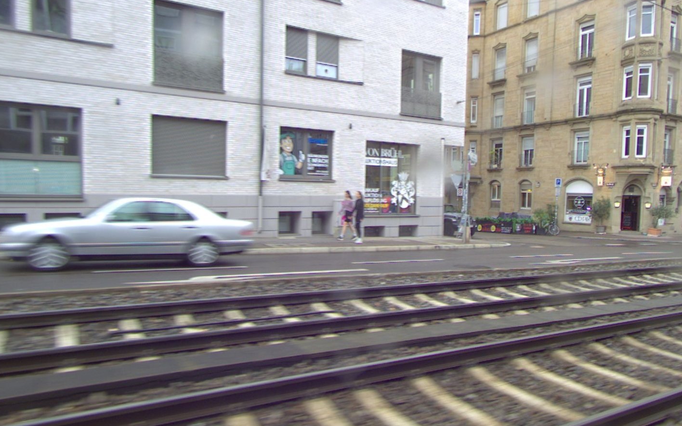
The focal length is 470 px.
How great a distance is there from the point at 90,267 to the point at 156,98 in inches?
275

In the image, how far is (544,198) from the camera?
34216 mm

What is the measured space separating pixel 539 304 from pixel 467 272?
2.50m

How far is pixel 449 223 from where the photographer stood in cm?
2593

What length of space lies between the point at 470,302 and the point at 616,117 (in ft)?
92.2

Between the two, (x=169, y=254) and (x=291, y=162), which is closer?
(x=169, y=254)

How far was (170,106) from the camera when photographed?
577 inches

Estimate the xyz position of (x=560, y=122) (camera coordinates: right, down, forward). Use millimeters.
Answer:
(15195, -6054, 33020)

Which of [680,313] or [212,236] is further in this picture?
[212,236]

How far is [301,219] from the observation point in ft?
56.2

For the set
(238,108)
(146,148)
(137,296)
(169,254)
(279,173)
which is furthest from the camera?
(279,173)

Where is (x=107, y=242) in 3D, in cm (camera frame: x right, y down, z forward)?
(-459, 55, 927)

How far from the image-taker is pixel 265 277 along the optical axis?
7.52 meters

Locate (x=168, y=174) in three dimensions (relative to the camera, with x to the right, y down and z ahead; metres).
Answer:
(-5.35, -1.15, 14.71)

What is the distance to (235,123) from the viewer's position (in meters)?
15.7

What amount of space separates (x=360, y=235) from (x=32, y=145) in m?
10.1

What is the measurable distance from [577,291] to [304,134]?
11367mm

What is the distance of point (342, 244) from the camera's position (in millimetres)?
15054

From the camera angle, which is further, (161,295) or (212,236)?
(212,236)

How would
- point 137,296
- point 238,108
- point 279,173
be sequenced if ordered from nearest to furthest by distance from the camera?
point 137,296, point 238,108, point 279,173

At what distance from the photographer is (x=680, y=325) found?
6.42 meters

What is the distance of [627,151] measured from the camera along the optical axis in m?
28.8

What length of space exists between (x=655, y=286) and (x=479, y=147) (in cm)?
3107
